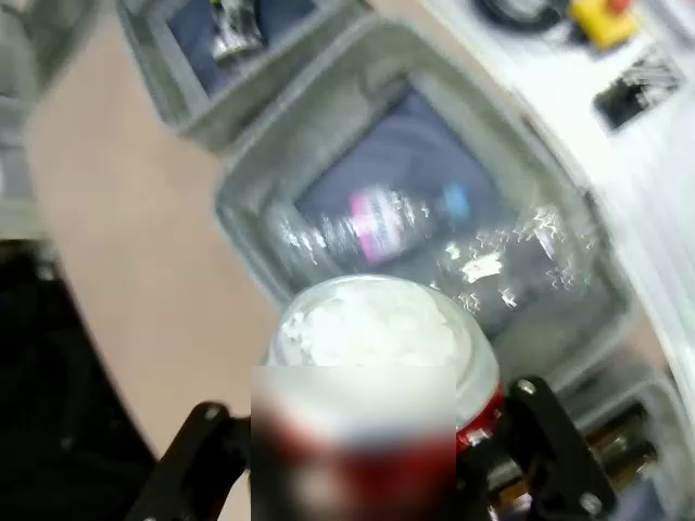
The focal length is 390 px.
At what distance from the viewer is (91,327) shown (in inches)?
18.64

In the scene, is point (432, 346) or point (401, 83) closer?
point (432, 346)

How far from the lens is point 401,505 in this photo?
3.14 inches

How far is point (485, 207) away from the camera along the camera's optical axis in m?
0.34

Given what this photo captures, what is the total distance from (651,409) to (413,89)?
38.8cm

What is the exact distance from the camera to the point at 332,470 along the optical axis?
0.08 meters

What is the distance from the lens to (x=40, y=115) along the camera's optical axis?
50.6 cm

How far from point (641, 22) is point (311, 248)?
579 mm

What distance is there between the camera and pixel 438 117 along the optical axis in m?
0.34

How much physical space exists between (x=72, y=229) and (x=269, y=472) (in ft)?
1.84

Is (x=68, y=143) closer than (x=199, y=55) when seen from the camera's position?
No

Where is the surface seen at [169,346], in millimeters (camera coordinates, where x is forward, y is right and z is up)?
(437, -215, -97)

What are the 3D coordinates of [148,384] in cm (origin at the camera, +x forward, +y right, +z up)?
(45.0, -25.8, -15.3)

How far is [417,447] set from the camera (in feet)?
0.28

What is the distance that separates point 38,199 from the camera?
50.4cm

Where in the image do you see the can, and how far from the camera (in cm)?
(375,347), 10.1 cm

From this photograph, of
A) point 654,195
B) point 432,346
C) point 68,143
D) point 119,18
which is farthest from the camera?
point 68,143

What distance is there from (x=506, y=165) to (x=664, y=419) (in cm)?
29.6
